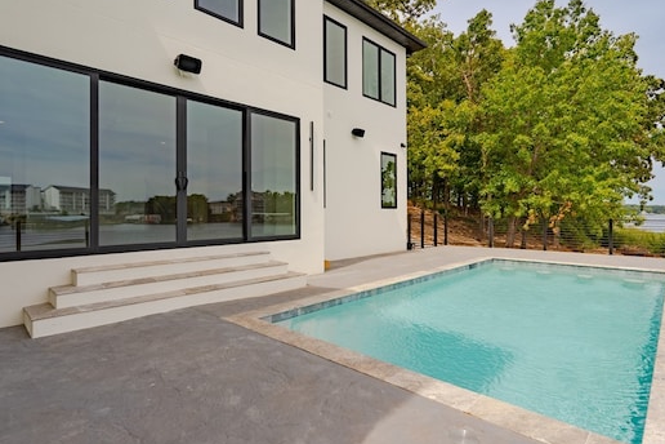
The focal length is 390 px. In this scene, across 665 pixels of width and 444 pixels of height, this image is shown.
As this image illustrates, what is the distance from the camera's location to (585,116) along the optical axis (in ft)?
38.4

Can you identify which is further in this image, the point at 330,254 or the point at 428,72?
the point at 428,72

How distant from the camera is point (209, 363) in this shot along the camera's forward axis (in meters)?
2.83

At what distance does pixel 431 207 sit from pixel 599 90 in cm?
776

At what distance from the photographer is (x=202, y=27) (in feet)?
16.5

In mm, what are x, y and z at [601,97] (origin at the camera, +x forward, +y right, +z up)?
(11693, 8057, 3743)

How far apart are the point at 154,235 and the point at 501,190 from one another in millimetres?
11750

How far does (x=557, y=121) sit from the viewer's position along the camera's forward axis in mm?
11629

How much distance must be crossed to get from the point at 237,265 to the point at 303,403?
3.26m

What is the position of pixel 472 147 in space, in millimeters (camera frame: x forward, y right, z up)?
(14759, 5279, 2816)

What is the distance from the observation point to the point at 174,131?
16.1ft

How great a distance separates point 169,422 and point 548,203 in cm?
1226

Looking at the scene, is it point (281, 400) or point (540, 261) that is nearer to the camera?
point (281, 400)

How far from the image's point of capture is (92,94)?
415cm

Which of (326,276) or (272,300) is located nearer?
(272,300)

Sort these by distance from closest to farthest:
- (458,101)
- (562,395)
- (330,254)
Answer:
1. (562,395)
2. (330,254)
3. (458,101)

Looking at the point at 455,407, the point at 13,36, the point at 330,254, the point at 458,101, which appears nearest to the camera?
the point at 455,407

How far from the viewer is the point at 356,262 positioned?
8.00 metres

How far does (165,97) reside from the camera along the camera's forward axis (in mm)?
4790

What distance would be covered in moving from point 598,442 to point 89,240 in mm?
4554

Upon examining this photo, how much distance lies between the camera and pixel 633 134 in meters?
14.8

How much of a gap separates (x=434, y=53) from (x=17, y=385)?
696 inches

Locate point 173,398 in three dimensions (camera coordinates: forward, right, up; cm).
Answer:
(231, -93, -102)
